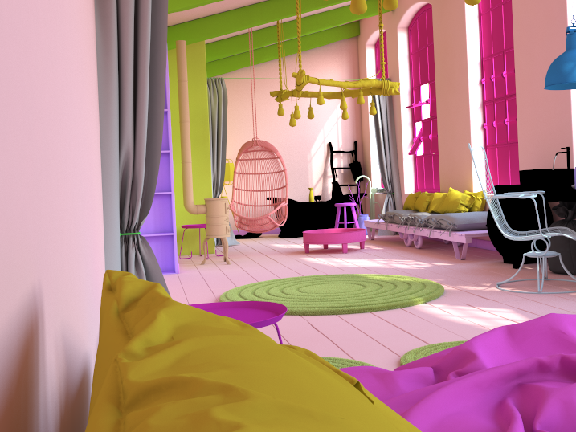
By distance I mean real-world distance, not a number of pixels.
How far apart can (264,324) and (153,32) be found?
1748 millimetres

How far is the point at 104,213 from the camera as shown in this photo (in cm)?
342

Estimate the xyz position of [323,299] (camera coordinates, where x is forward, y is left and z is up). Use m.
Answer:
(5.62, -0.28, -0.65)

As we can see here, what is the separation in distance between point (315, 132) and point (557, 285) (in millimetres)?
8489

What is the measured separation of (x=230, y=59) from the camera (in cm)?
1345

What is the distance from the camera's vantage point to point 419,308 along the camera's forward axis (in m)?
5.25

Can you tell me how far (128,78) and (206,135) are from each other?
685 cm

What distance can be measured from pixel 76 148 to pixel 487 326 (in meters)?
3.15

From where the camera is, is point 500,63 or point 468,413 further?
point 500,63

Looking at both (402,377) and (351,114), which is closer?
(402,377)

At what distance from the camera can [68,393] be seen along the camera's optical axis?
1734mm

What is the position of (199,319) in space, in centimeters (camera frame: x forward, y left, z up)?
(104, 13, -15)

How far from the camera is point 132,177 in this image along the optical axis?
3.57 m

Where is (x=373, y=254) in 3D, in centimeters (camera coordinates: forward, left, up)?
(915, -111, -50)

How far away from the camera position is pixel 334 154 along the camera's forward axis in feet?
46.2

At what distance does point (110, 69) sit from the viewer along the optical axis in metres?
3.50

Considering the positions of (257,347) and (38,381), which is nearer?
(257,347)

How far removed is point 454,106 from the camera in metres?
9.90

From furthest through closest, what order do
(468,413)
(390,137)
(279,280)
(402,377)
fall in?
(390,137) > (279,280) > (402,377) > (468,413)

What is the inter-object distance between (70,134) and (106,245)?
1.43 metres

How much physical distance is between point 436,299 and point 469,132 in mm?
4435

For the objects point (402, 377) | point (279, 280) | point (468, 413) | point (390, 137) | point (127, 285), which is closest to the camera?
point (127, 285)

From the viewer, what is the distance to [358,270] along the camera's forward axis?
7.69 m
